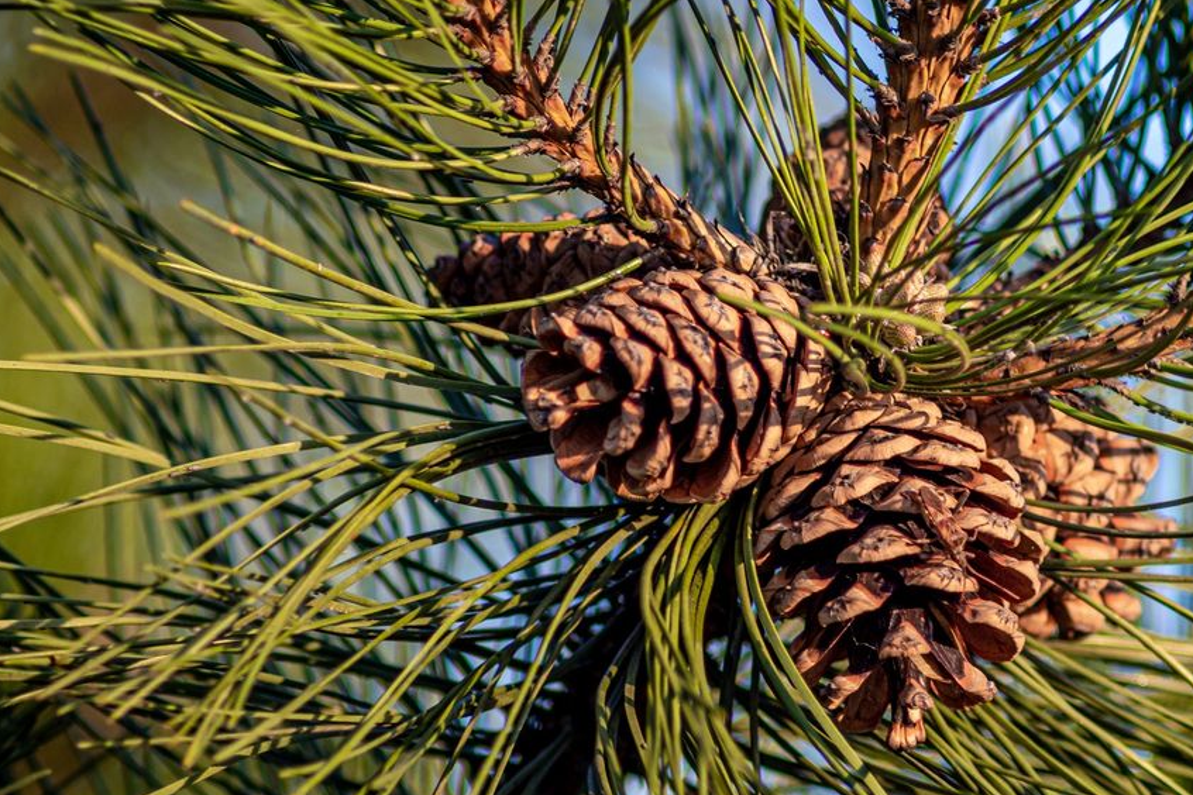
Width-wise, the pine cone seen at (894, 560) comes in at 5.2 cm.
